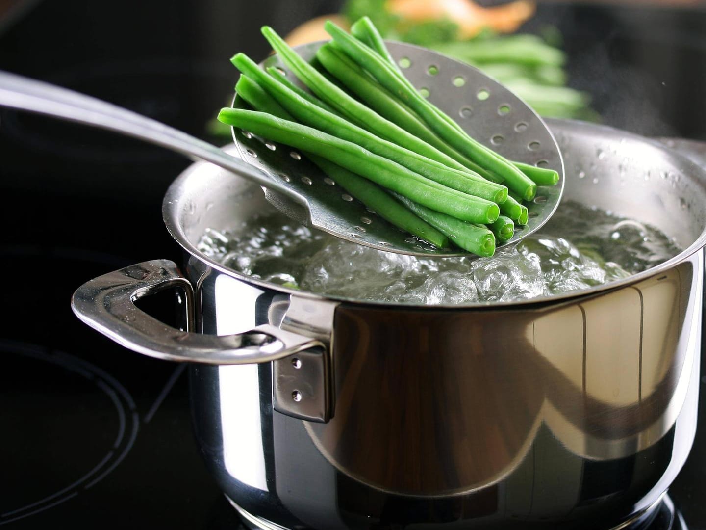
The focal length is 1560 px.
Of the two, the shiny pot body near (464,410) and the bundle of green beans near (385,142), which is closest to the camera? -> the shiny pot body
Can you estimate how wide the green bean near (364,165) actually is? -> 0.009 meters
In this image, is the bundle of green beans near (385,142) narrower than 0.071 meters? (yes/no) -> yes
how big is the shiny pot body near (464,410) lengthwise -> 0.158 meters
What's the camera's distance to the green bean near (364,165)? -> 0.547 meters
